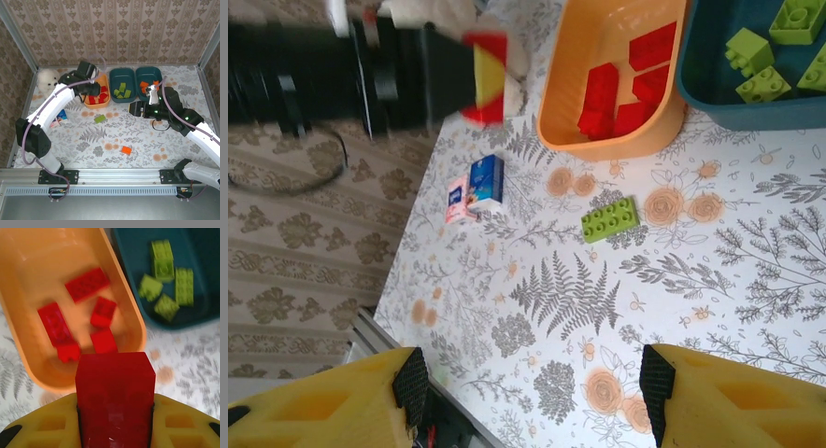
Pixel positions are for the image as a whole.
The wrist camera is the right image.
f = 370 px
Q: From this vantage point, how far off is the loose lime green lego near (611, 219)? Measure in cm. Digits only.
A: 39.3
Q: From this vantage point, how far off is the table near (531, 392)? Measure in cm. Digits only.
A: 41.3
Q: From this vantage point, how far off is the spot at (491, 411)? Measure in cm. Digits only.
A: 44.5
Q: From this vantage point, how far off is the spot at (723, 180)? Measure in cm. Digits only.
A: 33.7
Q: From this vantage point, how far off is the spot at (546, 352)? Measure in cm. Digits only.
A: 41.5
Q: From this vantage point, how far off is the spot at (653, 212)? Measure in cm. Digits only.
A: 37.6
